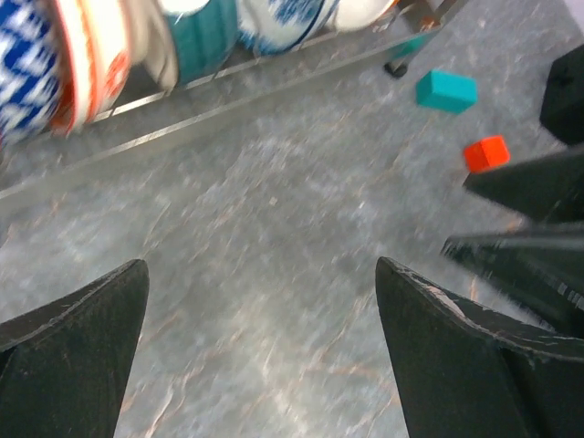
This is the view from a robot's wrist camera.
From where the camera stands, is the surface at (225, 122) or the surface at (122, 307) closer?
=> surface at (122, 307)
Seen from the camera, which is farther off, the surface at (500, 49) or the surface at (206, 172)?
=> surface at (500, 49)
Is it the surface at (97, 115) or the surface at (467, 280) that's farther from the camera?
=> surface at (467, 280)
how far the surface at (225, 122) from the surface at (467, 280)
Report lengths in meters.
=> 0.253
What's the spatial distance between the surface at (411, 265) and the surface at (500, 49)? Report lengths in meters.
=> 0.282
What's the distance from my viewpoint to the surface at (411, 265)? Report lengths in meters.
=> 0.348
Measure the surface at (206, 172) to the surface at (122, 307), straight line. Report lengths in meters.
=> 0.201
